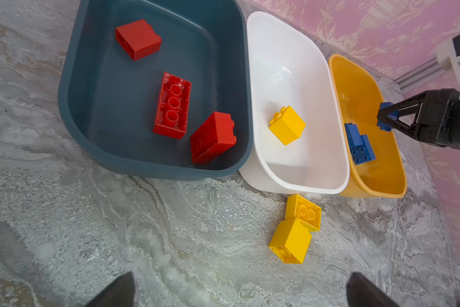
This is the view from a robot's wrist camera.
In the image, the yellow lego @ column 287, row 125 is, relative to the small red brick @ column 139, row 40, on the right.
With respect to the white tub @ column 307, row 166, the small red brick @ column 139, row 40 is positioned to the left in the frame.
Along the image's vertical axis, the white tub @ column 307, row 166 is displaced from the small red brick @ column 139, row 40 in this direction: down.
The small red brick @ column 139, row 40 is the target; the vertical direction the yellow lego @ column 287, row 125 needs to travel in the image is up.
